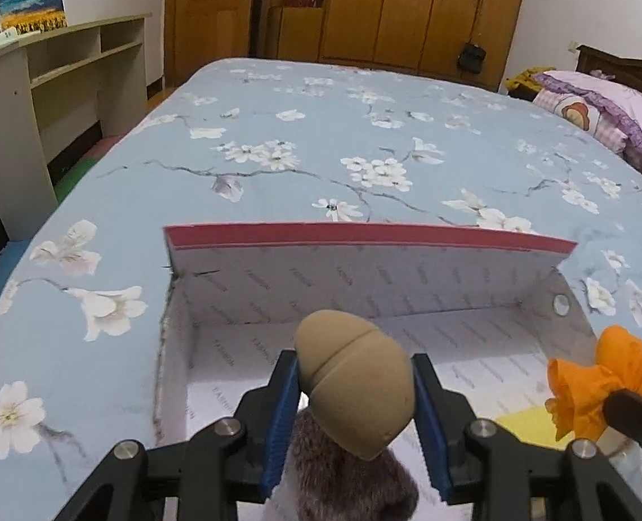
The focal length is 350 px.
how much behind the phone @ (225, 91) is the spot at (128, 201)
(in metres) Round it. no phone in view
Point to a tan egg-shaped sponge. (357, 384)
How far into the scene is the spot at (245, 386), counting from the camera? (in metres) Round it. 0.20 m
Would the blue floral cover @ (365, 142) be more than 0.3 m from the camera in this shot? yes
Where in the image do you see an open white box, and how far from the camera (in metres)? (365, 276), 0.22 m
